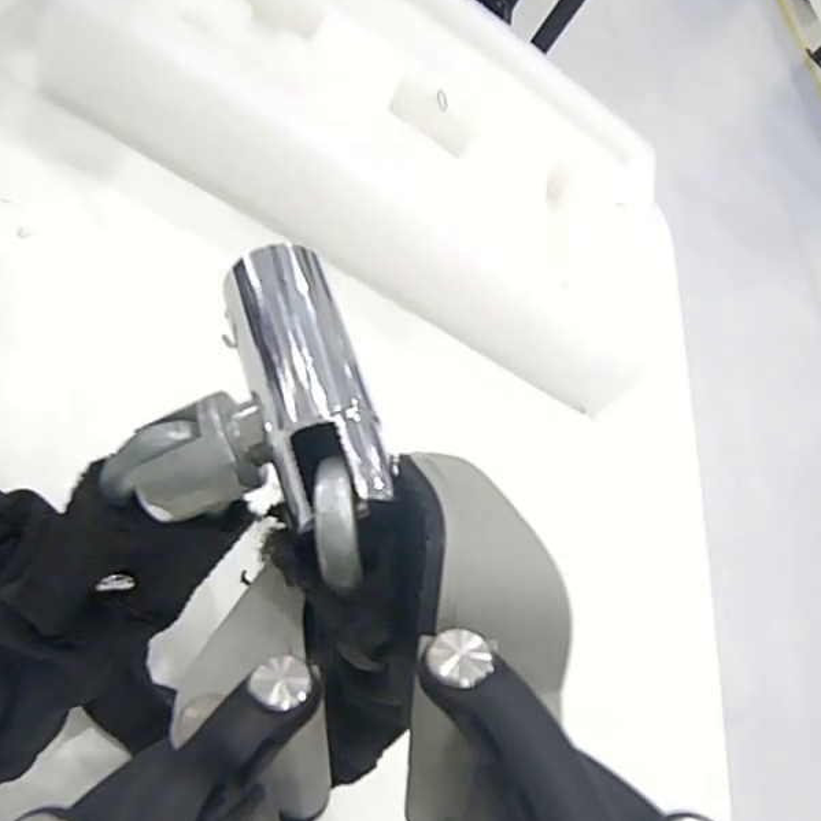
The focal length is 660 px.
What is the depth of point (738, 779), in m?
1.172
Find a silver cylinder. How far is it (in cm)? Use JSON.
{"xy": [296, 352], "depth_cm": 10.1}
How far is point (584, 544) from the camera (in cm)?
31.5
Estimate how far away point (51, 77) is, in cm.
25.7
